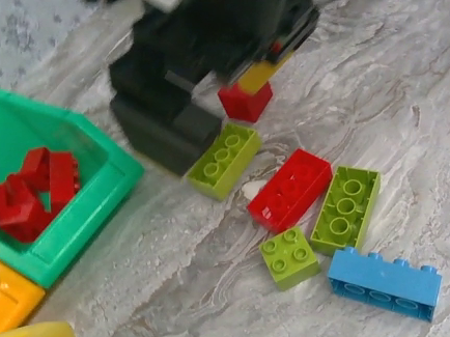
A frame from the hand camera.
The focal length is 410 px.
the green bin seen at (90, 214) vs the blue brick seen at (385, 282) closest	blue brick
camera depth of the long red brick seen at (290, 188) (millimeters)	304
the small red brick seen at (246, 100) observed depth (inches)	14
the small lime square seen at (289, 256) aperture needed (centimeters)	3
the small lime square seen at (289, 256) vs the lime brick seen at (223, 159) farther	lime brick
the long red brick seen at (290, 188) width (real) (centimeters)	4
